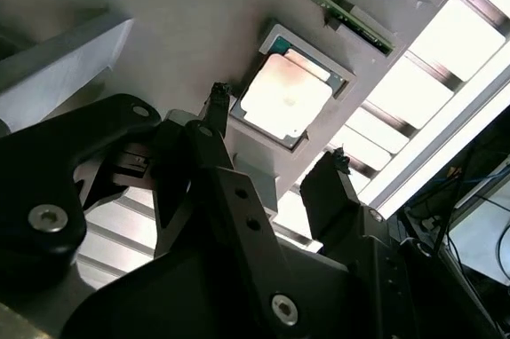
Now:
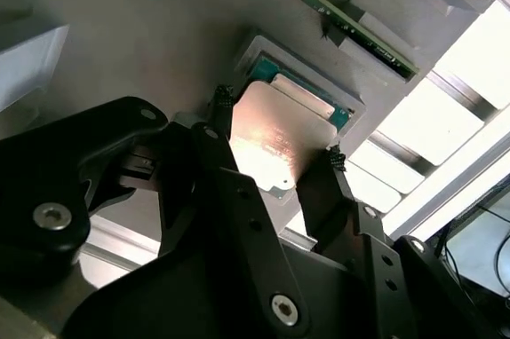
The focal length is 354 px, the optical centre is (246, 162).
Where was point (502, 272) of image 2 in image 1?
[504, 261]
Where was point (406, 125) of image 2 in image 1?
[391, 95]
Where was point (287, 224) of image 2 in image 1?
[298, 181]
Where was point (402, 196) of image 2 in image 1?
[392, 156]
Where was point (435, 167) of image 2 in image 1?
[417, 130]
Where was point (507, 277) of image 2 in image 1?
[509, 266]
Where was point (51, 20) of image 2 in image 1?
[123, 14]
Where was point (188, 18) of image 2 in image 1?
[224, 13]
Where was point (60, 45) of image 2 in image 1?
[128, 35]
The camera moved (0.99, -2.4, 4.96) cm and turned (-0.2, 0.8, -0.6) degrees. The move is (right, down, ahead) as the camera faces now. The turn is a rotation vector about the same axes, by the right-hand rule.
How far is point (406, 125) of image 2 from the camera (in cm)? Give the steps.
Match in image 1: (391, 95)
Lens distortion: small
Without the rotation = (391, 95) rotated by (0.2, -0.8, 0.6) degrees = (386, 96)
Parallax in y = 96 − 125 = -29 px
Pixels from centre = 96 − 162 = -66 px
Depth = (focal length × move down − pixels from centre × move ahead) ÷ parallax = (354 × (-2.4) − (-66) × 4.96) ÷ (-29) = (-849.6 − (-327.36)) ÷ (-29) = -522.24 ÷ (-29) = 18.0 cm
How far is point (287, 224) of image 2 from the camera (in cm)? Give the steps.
Match in image 1: (298, 181)
Lens distortion: small
Without the rotation = (298, 181) rotated by (0.2, -0.8, 0.6) degrees = (293, 180)
Parallax in y = 180 − 224 = -44 px
Pixels from centre = 180 − 162 = 18 px
Depth = (focal length × move down − pixels from centre × move ahead) ÷ parallax = (354 × (-2.4) − 18 × 4.96) ÷ (-44) = (-849.6 − 89.28) ÷ (-44) = -938.88 ÷ (-44) = 21.3 cm
